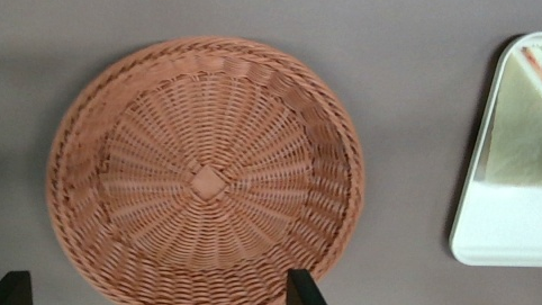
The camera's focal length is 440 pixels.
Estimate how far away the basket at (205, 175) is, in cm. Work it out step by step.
True size ≈ 28.9 cm
Opposite edges: (47, 181), (362, 181)
Apparent size = 362 - 47 = 315 px
Depth = focal length × true size / apparent size = 440 × 28.9 / 315 = 40.4 cm
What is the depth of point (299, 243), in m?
0.458
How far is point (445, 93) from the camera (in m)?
0.447
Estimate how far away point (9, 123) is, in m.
0.425
